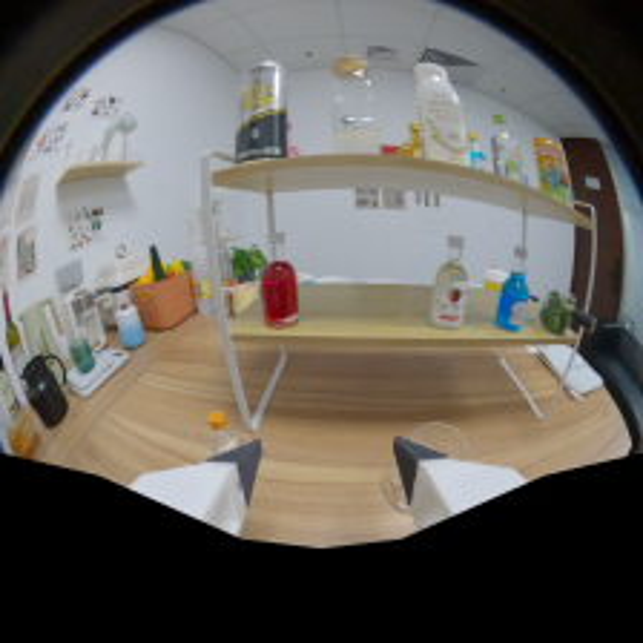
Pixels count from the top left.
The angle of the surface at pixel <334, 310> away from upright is 89°.
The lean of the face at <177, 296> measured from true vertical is 8°.
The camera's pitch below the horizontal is 24°.
